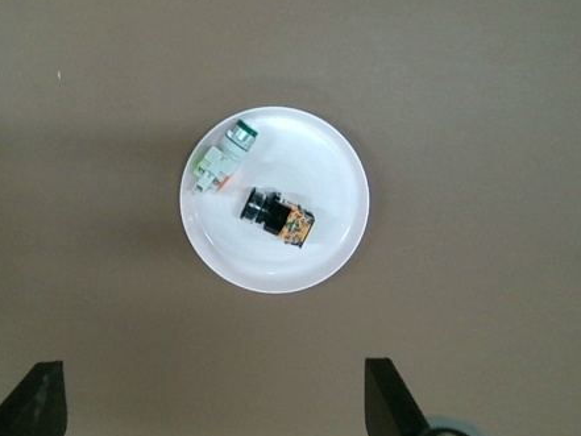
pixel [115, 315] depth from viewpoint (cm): 54.4
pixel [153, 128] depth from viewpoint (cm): 50.2
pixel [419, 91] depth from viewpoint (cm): 49.0
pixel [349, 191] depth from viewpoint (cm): 50.2
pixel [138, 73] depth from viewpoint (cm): 49.1
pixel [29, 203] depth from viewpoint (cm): 52.1
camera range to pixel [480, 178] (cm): 50.6
